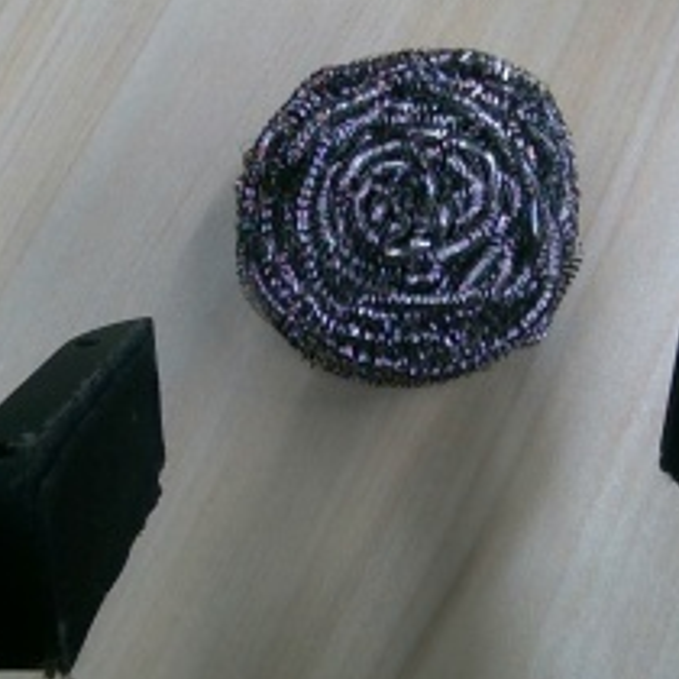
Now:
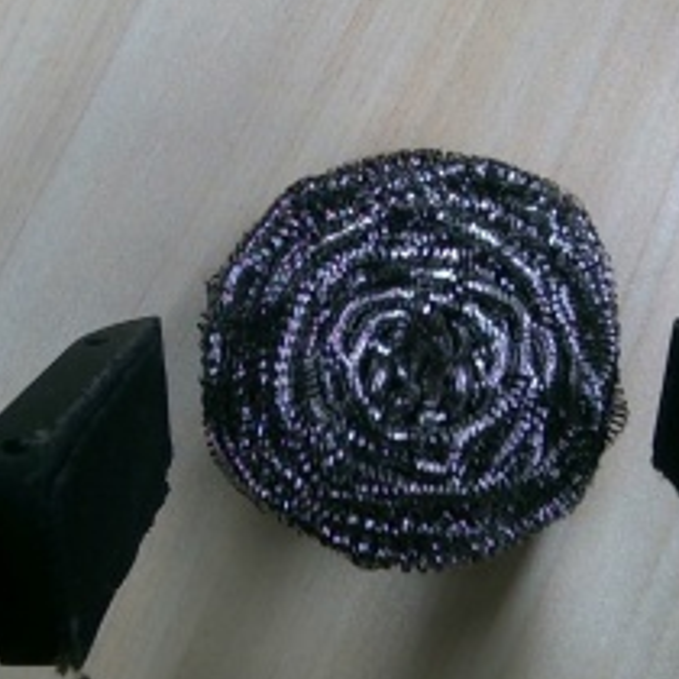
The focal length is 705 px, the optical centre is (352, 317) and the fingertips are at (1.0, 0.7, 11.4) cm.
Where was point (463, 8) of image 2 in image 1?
out of view
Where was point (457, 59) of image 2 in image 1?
[458, 6]
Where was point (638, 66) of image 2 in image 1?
[613, 13]
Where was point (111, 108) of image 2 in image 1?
[167, 40]
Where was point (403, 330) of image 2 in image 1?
[400, 175]
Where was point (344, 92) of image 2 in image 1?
[362, 30]
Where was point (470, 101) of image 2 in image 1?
[469, 39]
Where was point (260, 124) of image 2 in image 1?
[291, 56]
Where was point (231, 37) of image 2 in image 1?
out of view
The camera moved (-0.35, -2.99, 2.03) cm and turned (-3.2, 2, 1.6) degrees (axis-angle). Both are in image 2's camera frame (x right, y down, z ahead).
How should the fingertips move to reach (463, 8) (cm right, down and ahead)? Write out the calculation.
Match in image 1: out of view, so can't triangulate
Estimated depth ≈ 13.2 cm
Right of the camera = (x - centre x) × depth / focal length = (463 - 352) × 13.2 / 705 = 2.1 cm
Down from the camera = (y - centre y) × depth / focal length = (8 - 317) × 13.2 / 705 = -5.8 cm
From the fingertips = (right, down, depth) - fingertips = (2.1, -5.8, 13.2) - (1.0, 0.7, 11.4) = (1.1, -6.5, 1.8) cm
If I closed now, would that point be between the fingertips? no
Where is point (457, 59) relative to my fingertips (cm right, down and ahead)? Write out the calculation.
Match in image 1: (458, 6)
Lens distortion: small
Corrected for the turn = (458, 6) rotated by (3.2, -2, -1.6) degrees = (426, -43)
Disparity in y = -43 - 59 = -102 px
Pixels from centre = -43 - 317 = -360 px
Depth = (focal length × move down - pixels from centre × move ahead) / disparity = (705 × (-2.99) - (-360) × 2.03) / (-102) = (-2107.95 - (-730.8)) / (-102) = -1377.15 / (-102) = 13.5 cm
Right of the camera = (x - centre x) × depth / focal length = (457 - 352) × 13.5 / 705 = 2.0 cm
Down from the camera = (y - centre y) × depth / focal length = (59 - 317) × 13.5 / 705 = -4.9 cm
From the fingertips = (right, down, depth) - fingertips = (2.0, -4.9, 13.5) - (1.0, 0.7, 11.4) = (1.0, -5.6, 2.1) cm
If I closed now, would that point be between the fingertips? no
